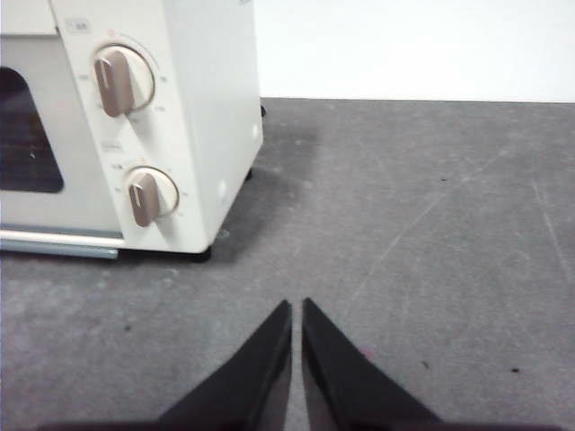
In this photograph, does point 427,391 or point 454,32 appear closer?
point 427,391

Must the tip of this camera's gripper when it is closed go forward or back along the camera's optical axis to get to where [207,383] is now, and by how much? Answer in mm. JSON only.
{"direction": "back", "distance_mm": 47}

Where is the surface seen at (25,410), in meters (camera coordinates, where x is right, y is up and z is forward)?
(-0.149, -0.109, 0.224)

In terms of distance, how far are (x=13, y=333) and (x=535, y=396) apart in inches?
12.85

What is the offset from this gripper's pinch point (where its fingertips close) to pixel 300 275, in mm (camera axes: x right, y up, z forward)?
(4, -18, 193)

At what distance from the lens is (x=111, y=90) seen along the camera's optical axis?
0.217 m

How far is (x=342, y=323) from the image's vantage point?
10.78 inches

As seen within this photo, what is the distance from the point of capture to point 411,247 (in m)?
0.343

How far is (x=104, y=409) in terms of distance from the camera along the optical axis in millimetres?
224

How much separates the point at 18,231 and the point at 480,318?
1.123 feet

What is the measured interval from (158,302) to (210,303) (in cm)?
3.8

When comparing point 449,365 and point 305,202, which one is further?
point 305,202

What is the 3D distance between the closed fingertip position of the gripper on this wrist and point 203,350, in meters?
0.157

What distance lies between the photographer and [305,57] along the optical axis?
0.658 m

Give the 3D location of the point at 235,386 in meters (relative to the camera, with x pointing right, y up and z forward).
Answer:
(-0.011, -0.032, 0.075)

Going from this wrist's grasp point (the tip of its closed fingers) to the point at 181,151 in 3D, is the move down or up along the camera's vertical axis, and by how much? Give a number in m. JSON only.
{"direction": "up", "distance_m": 0.069}

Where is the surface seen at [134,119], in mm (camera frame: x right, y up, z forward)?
(-96, 57, 245)

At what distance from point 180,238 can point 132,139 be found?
77mm

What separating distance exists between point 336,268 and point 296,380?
10.5cm

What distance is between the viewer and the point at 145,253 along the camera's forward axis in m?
0.341

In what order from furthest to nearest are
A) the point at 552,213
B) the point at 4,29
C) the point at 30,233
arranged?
the point at 552,213 → the point at 30,233 → the point at 4,29

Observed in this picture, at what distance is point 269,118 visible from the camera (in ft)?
2.032

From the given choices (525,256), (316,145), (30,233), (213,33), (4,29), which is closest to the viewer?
(4,29)

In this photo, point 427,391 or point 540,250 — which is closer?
point 427,391

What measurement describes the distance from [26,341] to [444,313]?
0.915 feet

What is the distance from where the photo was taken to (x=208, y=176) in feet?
0.934

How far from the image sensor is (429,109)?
63.5cm
